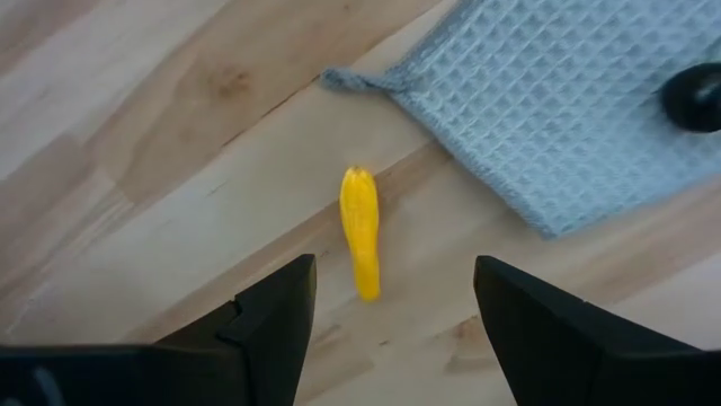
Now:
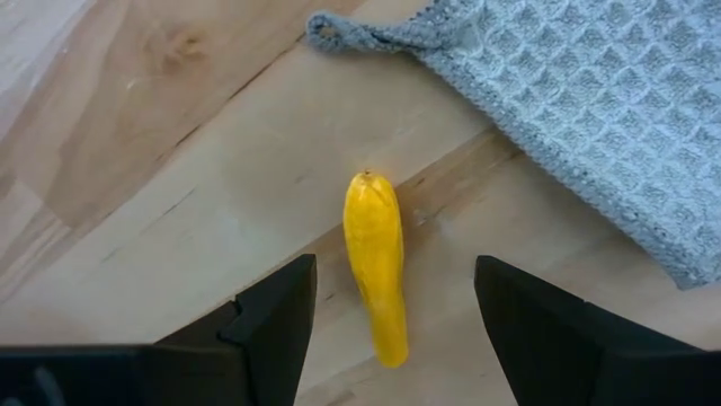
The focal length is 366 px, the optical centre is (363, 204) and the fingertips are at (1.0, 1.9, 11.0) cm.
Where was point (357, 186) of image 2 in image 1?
[350, 175]
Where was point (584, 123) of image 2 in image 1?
[488, 139]
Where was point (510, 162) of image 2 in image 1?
[445, 162]
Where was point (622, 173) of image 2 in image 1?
[508, 169]
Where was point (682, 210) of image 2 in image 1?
[538, 191]
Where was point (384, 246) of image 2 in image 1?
[367, 215]
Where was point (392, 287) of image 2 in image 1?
[372, 242]
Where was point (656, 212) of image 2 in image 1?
[525, 192]
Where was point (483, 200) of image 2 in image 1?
[429, 186]
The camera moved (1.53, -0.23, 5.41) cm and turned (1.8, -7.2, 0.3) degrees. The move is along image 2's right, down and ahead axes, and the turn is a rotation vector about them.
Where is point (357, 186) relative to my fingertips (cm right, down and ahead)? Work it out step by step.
Same point in image 1: (350, 175)
Lens distortion: small
Corrected for the turn = (350, 175) rotated by (-1.8, 7.2, -0.3) degrees = (396, 186)
Disparity in x = 396 - 357 = 39 px
Pixels from centre = 396 - 363 = 33 px
Depth = (focal length × move right - pixels from centre × move ahead) / disparity = (366 × 1.53 - 33 × 5.41) / 39 = (559.98 - 178.53) / 39 = 381.45 / 39 = 9.8 cm
Right of the camera = (x - centre x) × depth / focal length = (357 - 363) × 9.8 / 366 = -0.2 cm
Down from the camera = (y - centre y) × depth / focal length = (186 - 204) × 9.8 / 366 = -0.5 cm
Offset = (right, down, depth) - fingertips = (-0.2, -0.5, 9.8) - (1.0, 1.9, 11.0) = (-1.2, -2.4, -1.2) cm
Between the fingers? no
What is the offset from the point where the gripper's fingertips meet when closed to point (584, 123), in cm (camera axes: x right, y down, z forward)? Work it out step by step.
Same point in image 1: (488, 139)
Lens distortion: small
Corrected for the turn = (488, 139) rotated by (-1.8, 7.2, -0.3) degrees = (541, 147)
Disparity in x = 541 - 584 = -43 px
Pixels from centre = 541 - 363 = 178 px
Depth = (focal length × move right - pixels from centre × move ahead) / disparity = (366 × 1.53 - 178 × 5.41) / (-43) = (559.98 - 962.98) / (-43) = -403 / (-43) = 9.4 cm
Right of the camera = (x - centre x) × depth / focal length = (584 - 363) × 9.4 / 366 = 5.7 cm
Down from the camera = (y - centre y) × depth / focal length = (123 - 204) × 9.4 / 366 = -2.1 cm
Offset = (right, down, depth) - fingertips = (5.7, -2.1, 9.4) - (1.0, 1.9, 11.0) = (4.7, -4.0, -1.6) cm
Between the fingers? no
